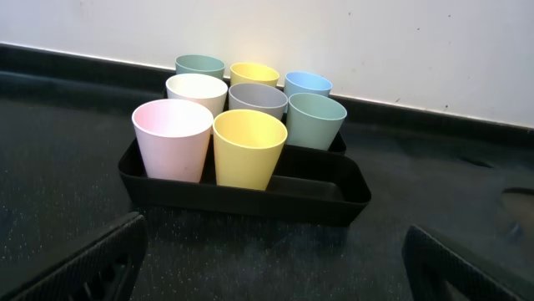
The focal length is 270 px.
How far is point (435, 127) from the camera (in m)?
0.529
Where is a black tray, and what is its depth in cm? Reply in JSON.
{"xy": [312, 181], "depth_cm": 35.3}
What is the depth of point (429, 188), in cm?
39.2
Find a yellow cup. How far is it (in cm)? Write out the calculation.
Position in the image: (249, 132)
Opposite edges: (243, 187), (252, 110)
Size in the image = sqrt((252 - 243)^2 + (187 - 110)^2) = 78 px
Actual size ≈ 8.5 cm
Depth = focal length * actual size / size in the image = 270 * 8.5 / 78 = 29.4 cm
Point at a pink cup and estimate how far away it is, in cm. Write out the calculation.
Position in the image: (173, 121)
Opposite edges: (166, 179), (174, 99)
Size in the image = sqrt((174 - 166)^2 + (179 - 99)^2) = 80 px
Actual size ≈ 8.5 cm
Depth = focal length * actual size / size in the image = 270 * 8.5 / 80 = 28.7 cm
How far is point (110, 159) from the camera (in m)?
0.332
